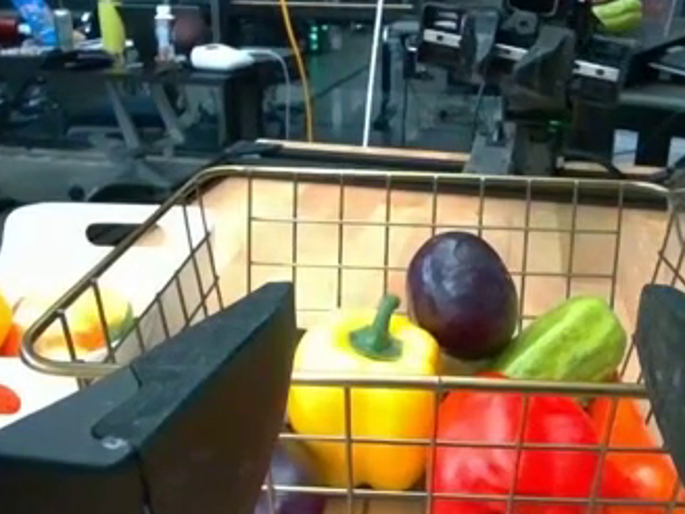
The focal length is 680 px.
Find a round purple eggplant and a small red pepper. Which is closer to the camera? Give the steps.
Round purple eggplant: at (458, 281), depth ≈ 34.1 cm
Small red pepper: at (477, 414), depth ≈ 26.7 cm
Depths: 26.7 < 34.1
Closer to the camera: small red pepper
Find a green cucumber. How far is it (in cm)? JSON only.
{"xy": [569, 345], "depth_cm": 35.8}
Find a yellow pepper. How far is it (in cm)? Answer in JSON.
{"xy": [374, 345], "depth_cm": 31.3}
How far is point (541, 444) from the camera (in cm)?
24.4
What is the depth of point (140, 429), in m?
0.060
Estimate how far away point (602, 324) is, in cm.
36.9
